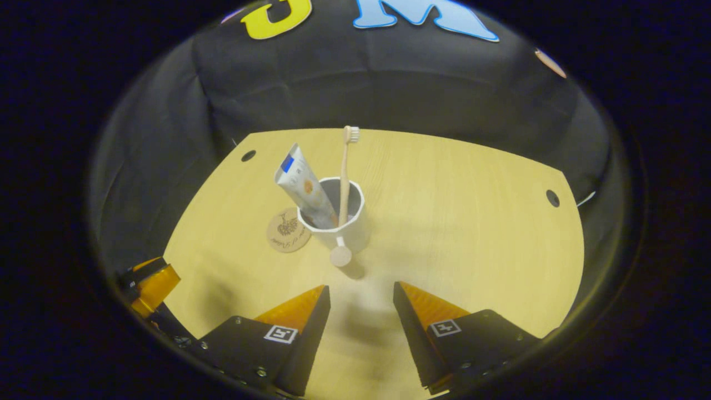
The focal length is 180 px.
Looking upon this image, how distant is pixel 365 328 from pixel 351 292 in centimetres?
6.4

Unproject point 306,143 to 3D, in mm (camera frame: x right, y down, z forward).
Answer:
(-140, -198, 465)

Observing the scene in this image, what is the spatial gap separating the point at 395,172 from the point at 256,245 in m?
0.317

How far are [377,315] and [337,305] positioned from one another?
0.059m

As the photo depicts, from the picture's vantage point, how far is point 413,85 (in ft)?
1.064

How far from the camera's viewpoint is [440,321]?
2.65 inches

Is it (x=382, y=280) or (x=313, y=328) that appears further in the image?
(x=382, y=280)

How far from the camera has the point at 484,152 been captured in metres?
0.345

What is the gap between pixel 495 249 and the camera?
214mm

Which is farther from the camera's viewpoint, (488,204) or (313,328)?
(488,204)

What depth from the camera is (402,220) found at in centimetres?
28.1

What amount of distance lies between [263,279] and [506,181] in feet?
1.733

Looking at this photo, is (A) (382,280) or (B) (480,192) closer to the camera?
(A) (382,280)

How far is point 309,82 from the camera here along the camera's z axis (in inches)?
15.44

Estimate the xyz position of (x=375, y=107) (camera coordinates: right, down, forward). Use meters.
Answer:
(0.051, -0.297, 0.415)

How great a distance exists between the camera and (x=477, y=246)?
22.5cm

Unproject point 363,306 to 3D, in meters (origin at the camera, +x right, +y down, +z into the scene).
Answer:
(0.010, 0.157, 0.207)

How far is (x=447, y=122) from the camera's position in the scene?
14.85 inches

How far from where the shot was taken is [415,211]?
11.27 inches

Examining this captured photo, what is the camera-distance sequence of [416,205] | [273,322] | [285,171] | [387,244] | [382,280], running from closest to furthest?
[273,322] → [285,171] → [382,280] → [387,244] → [416,205]

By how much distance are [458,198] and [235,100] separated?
0.859 metres

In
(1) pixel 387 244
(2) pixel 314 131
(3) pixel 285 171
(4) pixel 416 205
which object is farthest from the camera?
(2) pixel 314 131

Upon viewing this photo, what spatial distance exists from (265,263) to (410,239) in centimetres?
24.9
